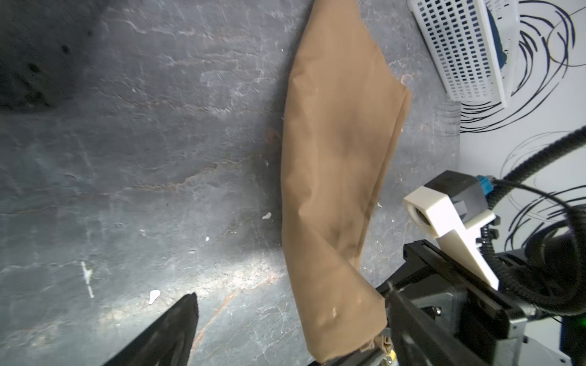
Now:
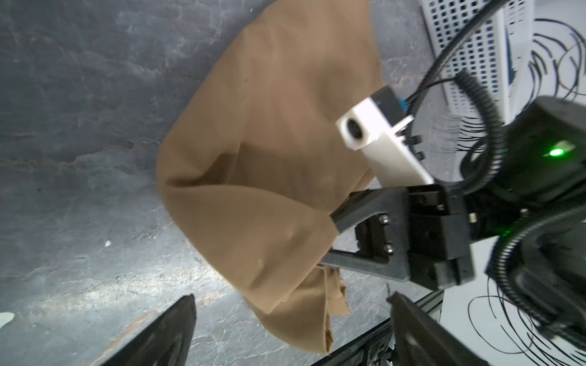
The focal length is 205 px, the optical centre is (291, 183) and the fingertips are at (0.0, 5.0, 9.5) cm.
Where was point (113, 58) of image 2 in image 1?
[201, 106]
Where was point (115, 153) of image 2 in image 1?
[207, 173]
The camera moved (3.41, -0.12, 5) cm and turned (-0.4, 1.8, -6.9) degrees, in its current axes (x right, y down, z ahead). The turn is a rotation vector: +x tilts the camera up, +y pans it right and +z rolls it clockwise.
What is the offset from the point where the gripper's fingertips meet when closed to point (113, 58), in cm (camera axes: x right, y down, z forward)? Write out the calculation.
Match in image 1: (201, 106)
Lens distortion: small
Corrected for the turn = (201, 106) rotated by (0.4, -1.8, 6.9) degrees = (203, 92)
Disparity in x = 203 - 113 = 90 px
Pixels from centre = 203 - 291 = -88 px
Depth = (focal length × move right - pixels from centre × move ahead) / disparity = (205 × 3.41 - (-88) × 5) / 90 = (699.05 - (-440)) / 90 = 1139.05 / 90 = 12.7 cm
Right of the camera ≈ -11.0 cm
Down from the camera ≈ -7.3 cm
From the fingertips = (right, down, depth) - fingertips = (-11.0, -7.3, 12.7) - (0.0, 5.0, 9.5) = (-11.0, -12.3, 3.2) cm
If I closed now, would that point be between the fingertips? no
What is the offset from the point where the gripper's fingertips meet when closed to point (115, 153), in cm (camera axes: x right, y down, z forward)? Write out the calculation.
Match in image 1: (207, 173)
Lens distortion: small
Corrected for the turn = (207, 173) rotated by (0.4, -1.8, 6.9) degrees = (201, 161)
Disparity in x = 201 - 115 = 86 px
Pixels from centre = 201 - 291 = -90 px
Depth = (focal length × move right - pixels from centre × move ahead) / disparity = (205 × 3.41 - (-90) × 5) / 86 = (699.05 - (-450)) / 86 = 1149.05 / 86 = 13.4 cm
Right of the camera = (x - centre x) × depth / focal length = (115 - 291) × 13.4 / 205 = -11.5 cm
Down from the camera = (y - centre y) × depth / focal length = (153 - 183) × 13.4 / 205 = -2.0 cm
From the fingertips = (right, down, depth) - fingertips = (-11.5, -2.0, 13.4) - (0.0, 5.0, 9.5) = (-11.5, -7.0, 3.9) cm
If I closed now, would that point be between the fingertips? no
